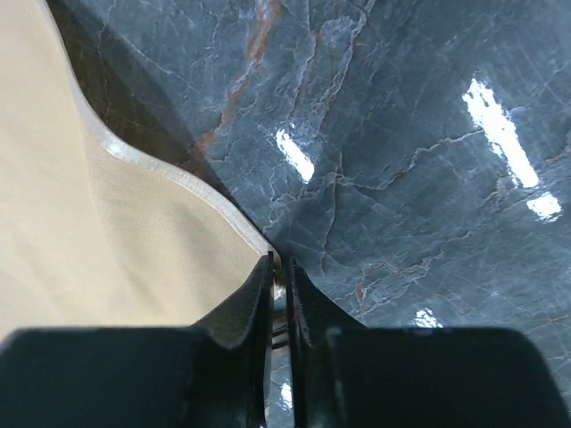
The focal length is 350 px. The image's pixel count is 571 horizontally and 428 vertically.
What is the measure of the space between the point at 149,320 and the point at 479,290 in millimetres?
172

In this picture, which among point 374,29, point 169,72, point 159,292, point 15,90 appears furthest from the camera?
point 159,292

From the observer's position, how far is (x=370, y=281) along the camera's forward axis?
14.3 centimetres

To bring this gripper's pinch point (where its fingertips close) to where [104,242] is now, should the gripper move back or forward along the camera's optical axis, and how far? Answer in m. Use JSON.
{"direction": "forward", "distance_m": 0.033}

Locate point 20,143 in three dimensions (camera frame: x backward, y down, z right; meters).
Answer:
(-0.168, -0.035, -0.128)

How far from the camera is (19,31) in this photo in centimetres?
13.7

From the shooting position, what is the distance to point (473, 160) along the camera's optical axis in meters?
0.108

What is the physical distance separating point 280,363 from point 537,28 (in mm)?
175

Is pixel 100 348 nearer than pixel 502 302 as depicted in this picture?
Yes

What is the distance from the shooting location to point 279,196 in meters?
0.137

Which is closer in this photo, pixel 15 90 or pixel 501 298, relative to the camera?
pixel 501 298

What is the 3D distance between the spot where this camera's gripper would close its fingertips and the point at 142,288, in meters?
0.087

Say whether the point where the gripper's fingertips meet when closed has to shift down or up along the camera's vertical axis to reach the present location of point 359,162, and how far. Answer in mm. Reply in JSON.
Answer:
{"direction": "up", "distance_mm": 39}

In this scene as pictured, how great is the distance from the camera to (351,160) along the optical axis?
0.120 meters

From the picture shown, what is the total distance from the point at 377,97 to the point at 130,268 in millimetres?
148

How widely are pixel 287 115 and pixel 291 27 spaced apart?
0.027 meters

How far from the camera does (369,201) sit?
4.94 inches

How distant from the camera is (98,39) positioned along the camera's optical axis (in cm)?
12.8

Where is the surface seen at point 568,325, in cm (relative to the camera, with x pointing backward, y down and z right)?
(-12.5, 4.0, 10.3)

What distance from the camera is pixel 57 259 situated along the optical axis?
20.7 centimetres

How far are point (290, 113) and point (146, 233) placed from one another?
0.305ft

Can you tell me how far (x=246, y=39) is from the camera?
11.2 centimetres

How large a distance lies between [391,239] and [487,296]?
0.137 feet

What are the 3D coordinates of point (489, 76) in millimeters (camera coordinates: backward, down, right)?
(-96, -38, 57)

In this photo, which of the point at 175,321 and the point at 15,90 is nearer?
the point at 15,90

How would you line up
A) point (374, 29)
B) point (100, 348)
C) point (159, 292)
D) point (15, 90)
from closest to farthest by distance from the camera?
point (100, 348) < point (374, 29) < point (15, 90) < point (159, 292)

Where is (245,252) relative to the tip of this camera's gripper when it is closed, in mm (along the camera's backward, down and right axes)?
(-5, -4, -15)
